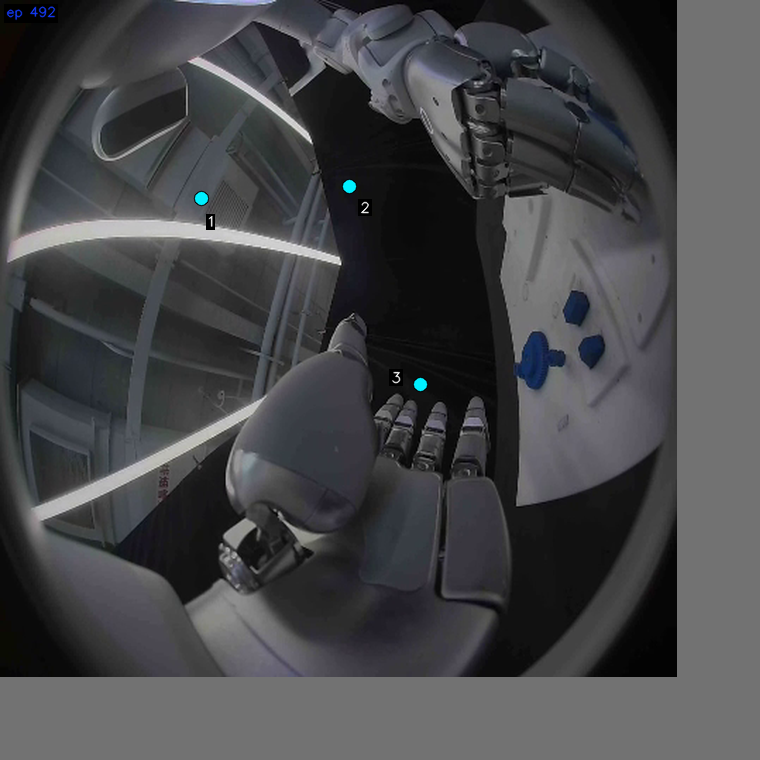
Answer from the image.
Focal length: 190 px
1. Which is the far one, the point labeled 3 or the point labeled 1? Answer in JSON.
{"estimate": "point labeled 1"}
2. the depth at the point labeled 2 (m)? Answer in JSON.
{"estimate_m": 1.44}
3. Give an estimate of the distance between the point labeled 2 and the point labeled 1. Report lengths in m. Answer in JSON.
{"estimate_m": 1.84}
